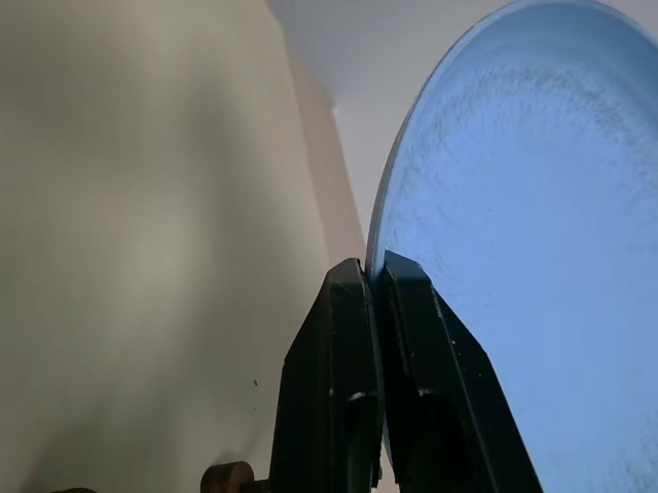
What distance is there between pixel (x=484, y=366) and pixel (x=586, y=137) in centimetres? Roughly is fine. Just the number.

13

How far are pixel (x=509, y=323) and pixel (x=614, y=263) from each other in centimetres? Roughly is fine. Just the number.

6

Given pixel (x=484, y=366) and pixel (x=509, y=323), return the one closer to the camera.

pixel (x=484, y=366)

